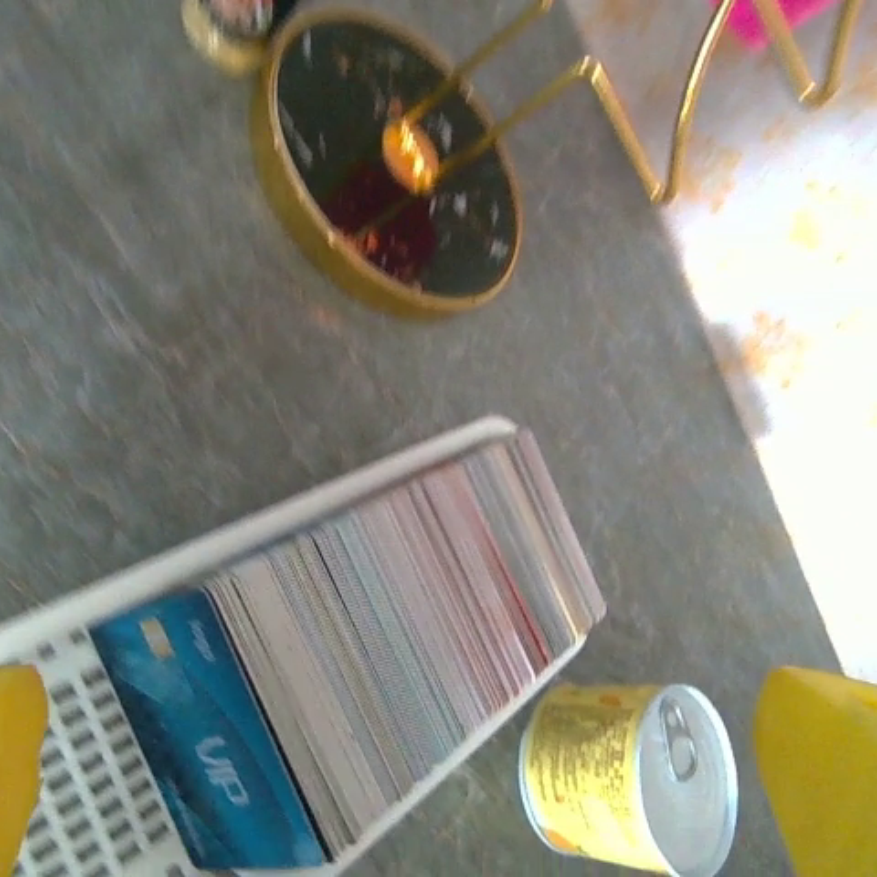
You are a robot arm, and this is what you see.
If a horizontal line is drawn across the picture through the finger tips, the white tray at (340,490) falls above it.
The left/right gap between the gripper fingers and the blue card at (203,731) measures 5.8 cm to the left.
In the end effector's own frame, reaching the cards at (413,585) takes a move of 0.3 cm to the right, 7.7 cm down and 12.2 cm forward.
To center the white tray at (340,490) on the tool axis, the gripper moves 2.2 cm to the left and 5.5 cm down.
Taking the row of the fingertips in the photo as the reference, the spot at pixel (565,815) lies below it.
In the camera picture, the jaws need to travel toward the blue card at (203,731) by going down.
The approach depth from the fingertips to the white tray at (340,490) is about 14.7 cm.
